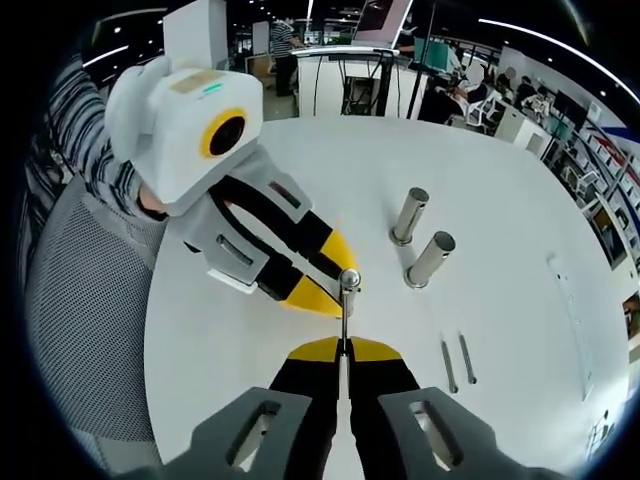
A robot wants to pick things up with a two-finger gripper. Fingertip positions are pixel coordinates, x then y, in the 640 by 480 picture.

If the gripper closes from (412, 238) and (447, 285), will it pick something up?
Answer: Yes

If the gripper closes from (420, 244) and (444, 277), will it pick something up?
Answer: Yes

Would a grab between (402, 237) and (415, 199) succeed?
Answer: Yes

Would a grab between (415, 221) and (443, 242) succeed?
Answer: No

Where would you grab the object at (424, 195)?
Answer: [[397, 206], [422, 228]]

